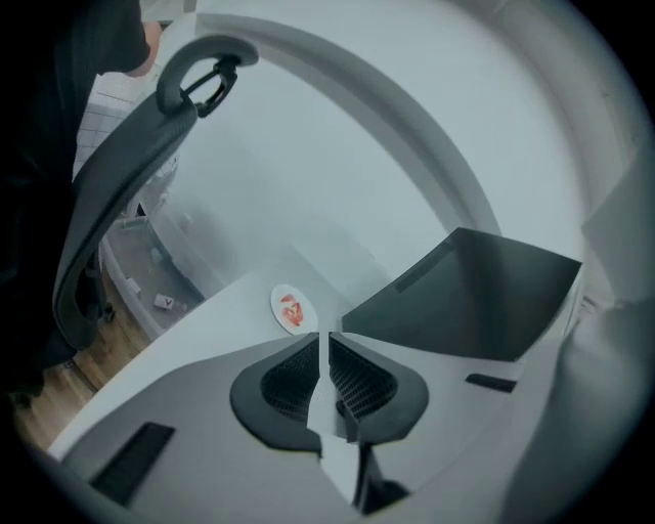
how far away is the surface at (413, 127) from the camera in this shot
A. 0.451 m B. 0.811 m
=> A
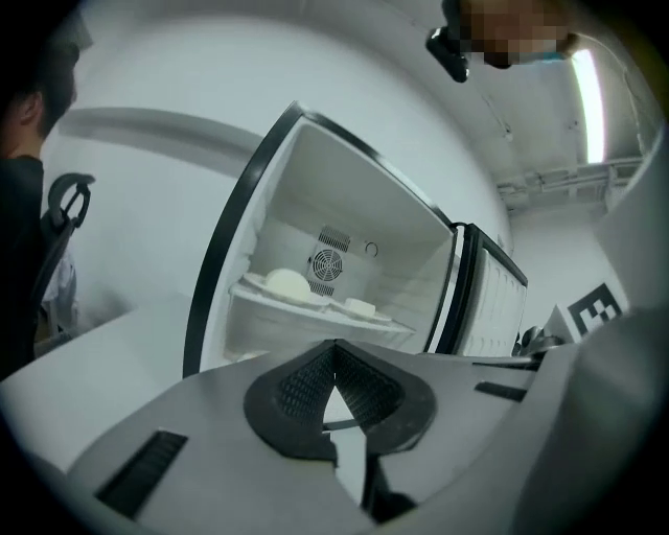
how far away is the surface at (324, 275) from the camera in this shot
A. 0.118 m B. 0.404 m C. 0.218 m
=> B
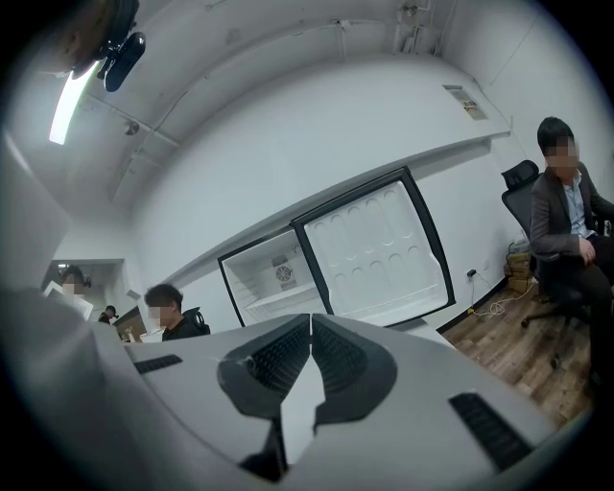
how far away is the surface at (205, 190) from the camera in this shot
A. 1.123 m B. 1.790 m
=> A
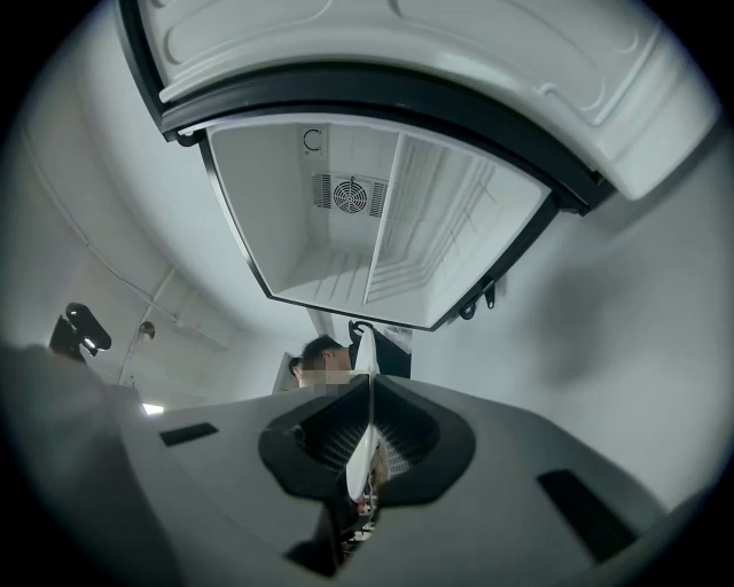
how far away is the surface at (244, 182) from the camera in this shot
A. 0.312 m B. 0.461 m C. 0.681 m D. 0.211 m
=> D
